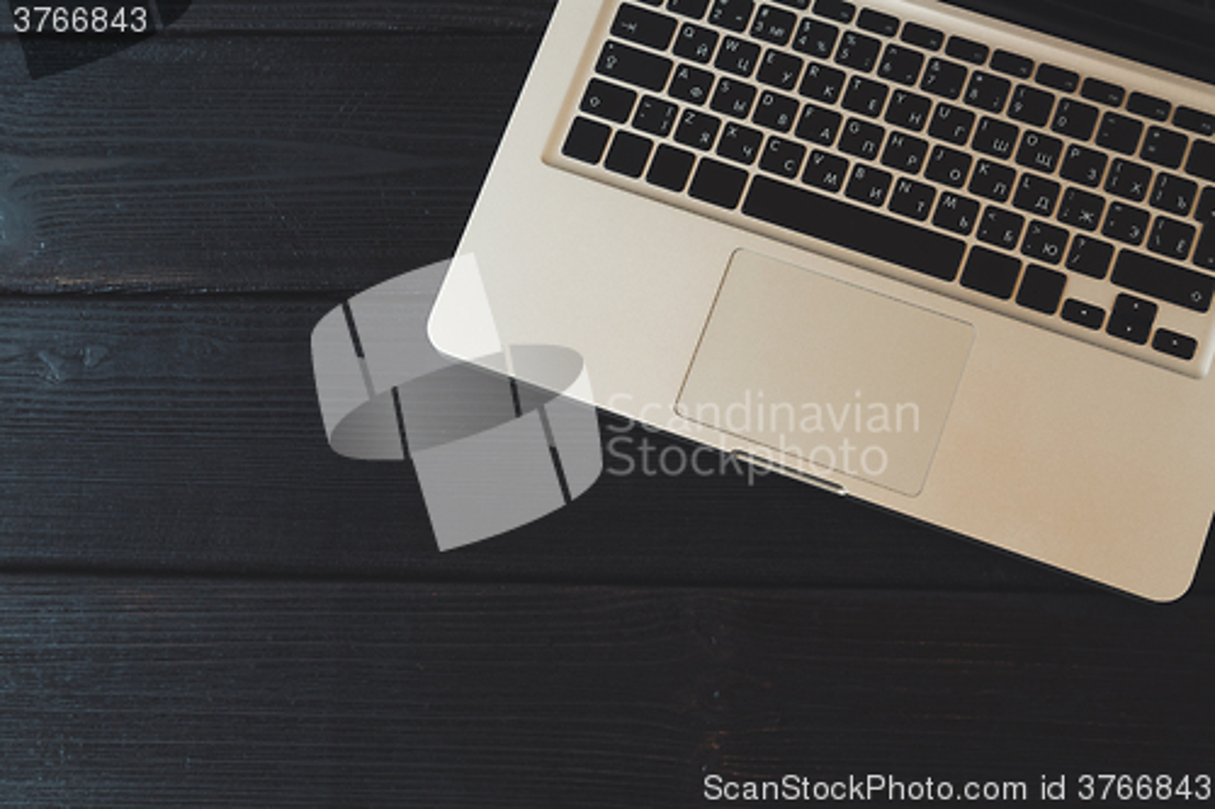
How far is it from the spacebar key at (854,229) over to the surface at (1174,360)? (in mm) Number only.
136
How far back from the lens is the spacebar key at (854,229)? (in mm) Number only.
499
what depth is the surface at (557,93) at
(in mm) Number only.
517
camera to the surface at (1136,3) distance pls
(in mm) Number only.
489
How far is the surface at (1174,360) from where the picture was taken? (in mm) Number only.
480
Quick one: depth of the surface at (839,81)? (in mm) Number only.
509
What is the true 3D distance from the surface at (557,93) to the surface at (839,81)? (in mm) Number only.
119
